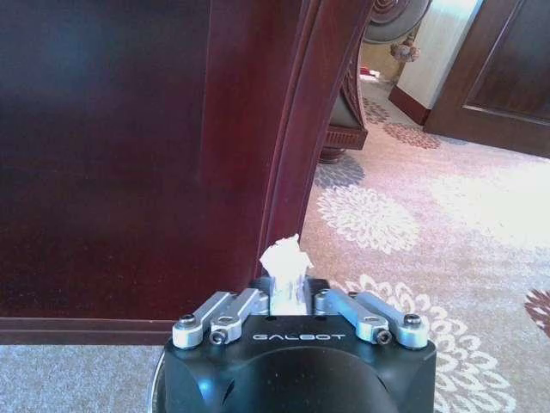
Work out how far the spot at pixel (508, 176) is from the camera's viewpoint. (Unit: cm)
Estimated at 149.2 cm.
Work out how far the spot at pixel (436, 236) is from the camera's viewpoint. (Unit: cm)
Estimated at 104.1 cm.
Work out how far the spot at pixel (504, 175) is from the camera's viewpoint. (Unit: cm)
Estimated at 150.1 cm.
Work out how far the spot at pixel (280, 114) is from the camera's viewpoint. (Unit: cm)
Estimated at 44.0 cm.
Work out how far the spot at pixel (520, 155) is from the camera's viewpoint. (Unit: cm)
Estimated at 174.5 cm.
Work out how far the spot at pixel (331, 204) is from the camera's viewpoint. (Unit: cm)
Estimated at 106.7 cm.
